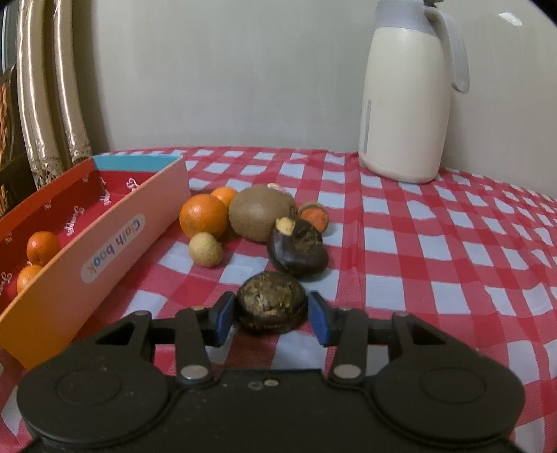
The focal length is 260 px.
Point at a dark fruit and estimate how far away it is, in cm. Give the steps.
Position in the image: (296, 250)
Edge pixels: (270, 236), (328, 260)
Size in the image = sqrt((328 - 270)^2 + (260 - 236)^2) = 63 px
True size ≈ 4.5 cm
Depth = focal length * true size / size in the image = 260 * 4.5 / 63 = 18.6 cm
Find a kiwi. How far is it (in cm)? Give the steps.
Position in the image: (254, 211)
Edge pixels: (235, 232), (281, 190)
Size in the image = sqrt((281 - 235)^2 + (232 - 190)^2) = 62 px
True size ≈ 5.1 cm
Depth = focal length * true size / size in the image = 260 * 5.1 / 62 = 21.4 cm
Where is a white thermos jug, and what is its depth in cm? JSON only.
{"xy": [410, 76], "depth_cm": 23.3}
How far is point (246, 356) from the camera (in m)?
0.14
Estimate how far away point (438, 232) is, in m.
0.23
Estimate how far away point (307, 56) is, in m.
0.36
